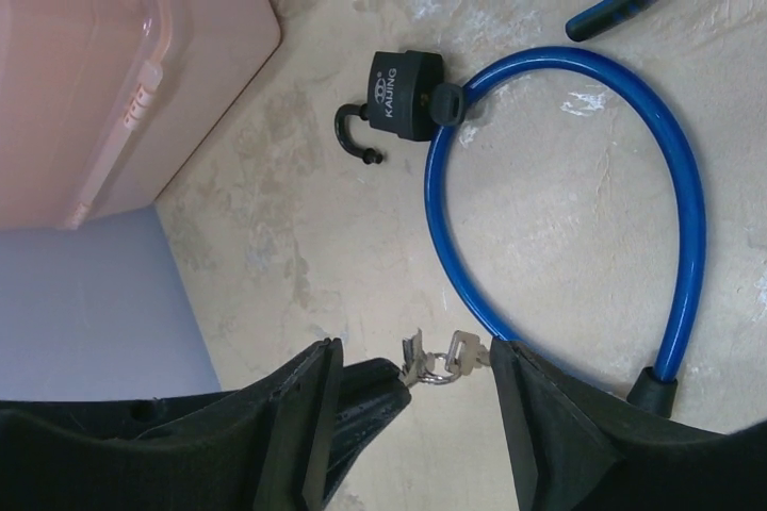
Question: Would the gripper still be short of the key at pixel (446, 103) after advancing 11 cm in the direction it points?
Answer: yes

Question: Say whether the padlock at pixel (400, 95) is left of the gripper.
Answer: yes

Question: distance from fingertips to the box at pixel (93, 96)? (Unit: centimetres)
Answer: approx 36.3 cm

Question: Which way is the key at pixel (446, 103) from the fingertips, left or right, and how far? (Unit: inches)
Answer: It comes to 0.8 in to the right.

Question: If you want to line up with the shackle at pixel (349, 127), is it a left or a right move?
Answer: From what I can see, left.

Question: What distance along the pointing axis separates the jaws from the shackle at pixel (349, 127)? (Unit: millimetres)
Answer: 273 mm ahead.

